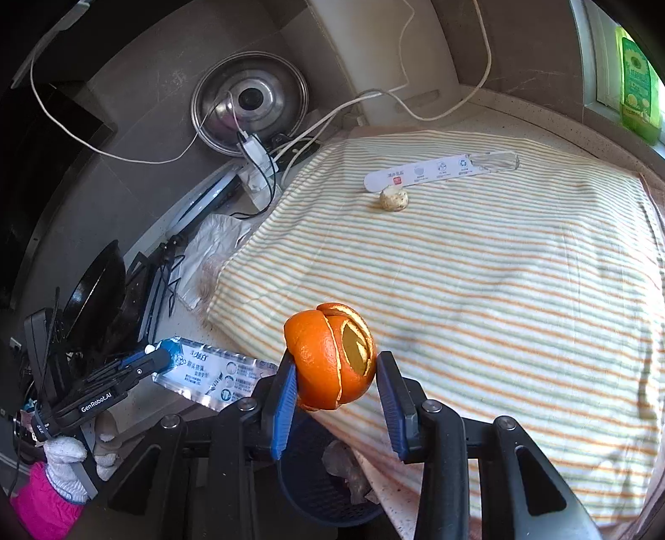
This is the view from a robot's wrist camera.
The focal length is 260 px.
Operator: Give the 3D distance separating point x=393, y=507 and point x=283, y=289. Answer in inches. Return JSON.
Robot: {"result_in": 10}
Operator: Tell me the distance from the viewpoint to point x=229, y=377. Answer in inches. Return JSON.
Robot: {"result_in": 8}
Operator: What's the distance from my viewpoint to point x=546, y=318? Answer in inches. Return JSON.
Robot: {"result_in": 6}
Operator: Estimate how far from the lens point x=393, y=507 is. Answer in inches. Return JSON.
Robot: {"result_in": 5}
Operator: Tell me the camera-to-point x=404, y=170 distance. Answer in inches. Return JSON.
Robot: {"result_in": 12}
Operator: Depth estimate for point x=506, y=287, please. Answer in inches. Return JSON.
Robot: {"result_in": 7}
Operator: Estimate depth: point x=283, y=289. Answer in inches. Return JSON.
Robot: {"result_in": 11}
